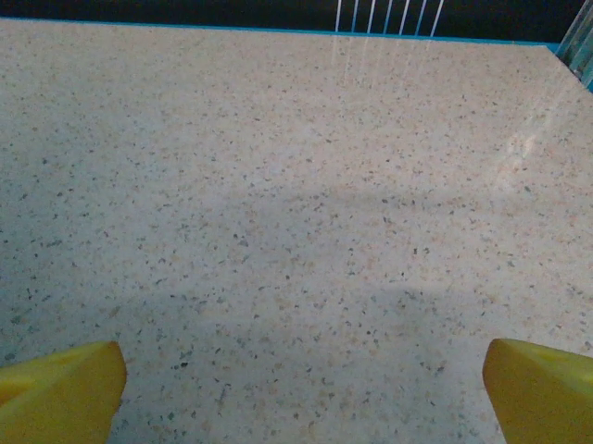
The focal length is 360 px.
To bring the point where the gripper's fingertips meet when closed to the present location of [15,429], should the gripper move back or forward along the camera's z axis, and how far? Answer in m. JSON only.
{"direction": "back", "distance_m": 0.032}

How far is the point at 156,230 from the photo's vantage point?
20.2 cm

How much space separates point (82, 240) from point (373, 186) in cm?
17.3

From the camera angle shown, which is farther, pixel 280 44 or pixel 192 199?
pixel 280 44

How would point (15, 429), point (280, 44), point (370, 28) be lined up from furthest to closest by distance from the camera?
1. point (370, 28)
2. point (280, 44)
3. point (15, 429)

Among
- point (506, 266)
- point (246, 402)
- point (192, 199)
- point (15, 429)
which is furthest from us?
point (192, 199)

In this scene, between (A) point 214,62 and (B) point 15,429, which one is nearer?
(B) point 15,429

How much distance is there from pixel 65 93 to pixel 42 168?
9.3 cm

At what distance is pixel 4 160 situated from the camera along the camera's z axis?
233 millimetres

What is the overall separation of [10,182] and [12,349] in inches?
4.55

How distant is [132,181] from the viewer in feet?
0.741

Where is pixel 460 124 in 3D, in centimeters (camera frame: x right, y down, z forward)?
(12.7, -8.0, 28.3)

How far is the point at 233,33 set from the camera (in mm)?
372

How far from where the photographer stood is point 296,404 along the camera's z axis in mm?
147

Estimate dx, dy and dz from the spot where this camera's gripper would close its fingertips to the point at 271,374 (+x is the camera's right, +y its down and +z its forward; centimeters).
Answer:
(-1.2, 2.9, 6.1)

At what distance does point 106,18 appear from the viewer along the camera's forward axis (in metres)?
0.408

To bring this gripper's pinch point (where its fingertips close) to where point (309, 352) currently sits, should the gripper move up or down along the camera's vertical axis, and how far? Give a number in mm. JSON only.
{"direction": "down", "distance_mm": 22}

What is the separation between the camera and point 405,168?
245 millimetres

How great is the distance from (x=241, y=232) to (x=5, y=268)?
120 mm

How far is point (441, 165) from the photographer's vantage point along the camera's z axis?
0.249 meters

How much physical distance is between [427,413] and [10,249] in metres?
0.218

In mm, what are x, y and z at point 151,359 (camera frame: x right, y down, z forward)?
(-63, 58, 156)

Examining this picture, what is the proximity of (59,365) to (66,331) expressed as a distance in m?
0.103

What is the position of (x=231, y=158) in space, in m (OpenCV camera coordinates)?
(-0.045, -0.045, 0.244)

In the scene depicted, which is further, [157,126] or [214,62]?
[214,62]

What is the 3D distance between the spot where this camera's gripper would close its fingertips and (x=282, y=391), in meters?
0.067

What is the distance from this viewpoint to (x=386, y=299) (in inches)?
7.08
